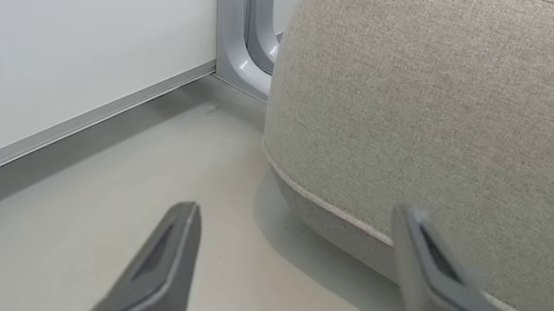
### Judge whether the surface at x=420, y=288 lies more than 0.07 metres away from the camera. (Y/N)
Y

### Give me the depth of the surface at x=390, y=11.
approximately 0.340 metres

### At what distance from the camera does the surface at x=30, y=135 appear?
approximately 0.518 metres

